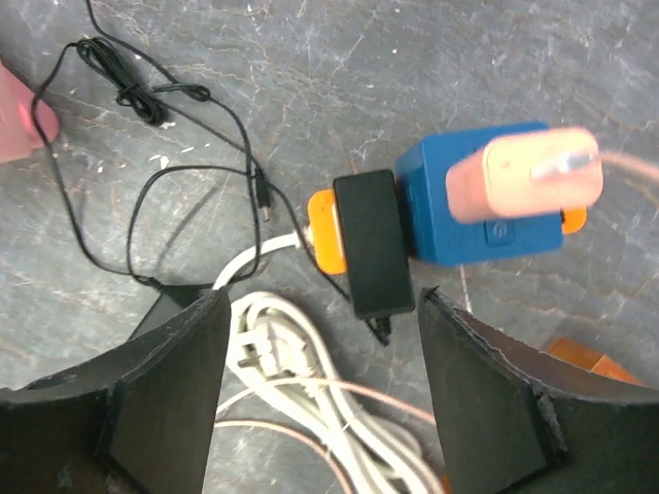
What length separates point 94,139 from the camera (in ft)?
0.944

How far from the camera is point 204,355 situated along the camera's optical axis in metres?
0.114

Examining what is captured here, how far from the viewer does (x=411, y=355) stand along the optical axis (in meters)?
0.290

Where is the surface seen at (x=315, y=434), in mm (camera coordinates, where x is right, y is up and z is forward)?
(-9, -124, 292)

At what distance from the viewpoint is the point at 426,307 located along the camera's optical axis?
5.33 inches

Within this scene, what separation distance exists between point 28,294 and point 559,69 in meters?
0.376

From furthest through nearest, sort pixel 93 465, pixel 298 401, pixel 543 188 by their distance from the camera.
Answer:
pixel 298 401 > pixel 543 188 > pixel 93 465

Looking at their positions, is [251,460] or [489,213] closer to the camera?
[489,213]

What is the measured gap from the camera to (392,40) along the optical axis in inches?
11.20

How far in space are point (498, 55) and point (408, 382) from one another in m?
0.219

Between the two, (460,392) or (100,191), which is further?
(100,191)

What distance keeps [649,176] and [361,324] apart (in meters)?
0.209

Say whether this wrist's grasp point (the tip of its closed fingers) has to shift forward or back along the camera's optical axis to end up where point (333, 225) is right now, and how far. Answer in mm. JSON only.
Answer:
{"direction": "forward", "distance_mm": 107}

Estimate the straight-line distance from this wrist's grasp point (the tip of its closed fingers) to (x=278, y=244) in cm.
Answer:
13.3

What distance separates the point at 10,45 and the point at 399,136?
0.258 metres

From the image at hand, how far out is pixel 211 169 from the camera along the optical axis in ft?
0.944

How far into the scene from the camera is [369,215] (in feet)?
0.703

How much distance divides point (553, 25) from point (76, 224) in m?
0.334

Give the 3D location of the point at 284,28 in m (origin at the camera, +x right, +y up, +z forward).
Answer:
(-0.029, 0.140, 0.285)

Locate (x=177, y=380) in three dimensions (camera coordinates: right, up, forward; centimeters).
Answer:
(-3.2, -2.9, 9.5)

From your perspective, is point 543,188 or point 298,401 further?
point 298,401

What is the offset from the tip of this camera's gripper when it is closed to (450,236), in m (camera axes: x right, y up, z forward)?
(0.054, 0.022, 0.044)

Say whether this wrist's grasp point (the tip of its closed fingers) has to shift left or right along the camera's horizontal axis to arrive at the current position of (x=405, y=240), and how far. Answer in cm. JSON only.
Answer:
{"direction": "right", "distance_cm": 3.8}

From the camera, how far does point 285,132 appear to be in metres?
0.287

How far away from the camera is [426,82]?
11.23 inches

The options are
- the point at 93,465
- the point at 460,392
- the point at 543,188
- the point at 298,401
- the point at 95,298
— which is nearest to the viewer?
the point at 93,465

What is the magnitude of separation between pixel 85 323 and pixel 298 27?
9.35 inches
